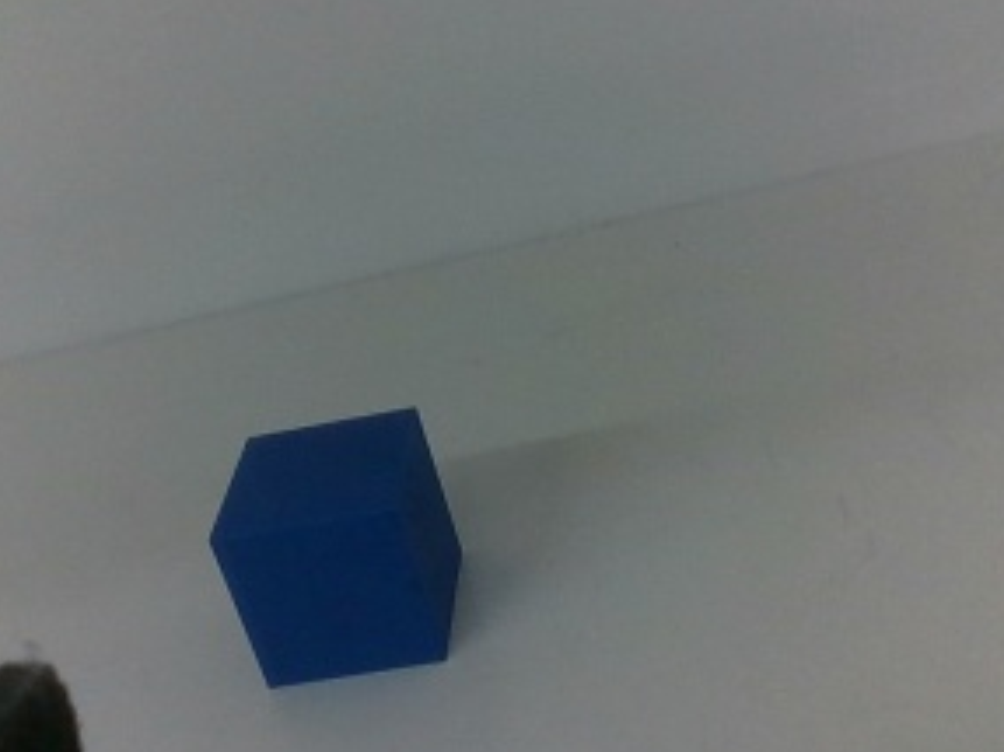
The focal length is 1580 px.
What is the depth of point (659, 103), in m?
0.63
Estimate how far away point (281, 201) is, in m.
0.65
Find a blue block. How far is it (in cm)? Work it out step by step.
Position in the image: (334, 543)
Edge pixels: (314, 429), (359, 673)
Apparent size = √((359 - 314)² + (673 - 429)²) = 248 px
Real size ≈ 6.7 cm
Depth = focal length · real size / apparent size = 1580 · 6.7 / 248 = 42.7 cm
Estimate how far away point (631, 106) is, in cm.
62.8
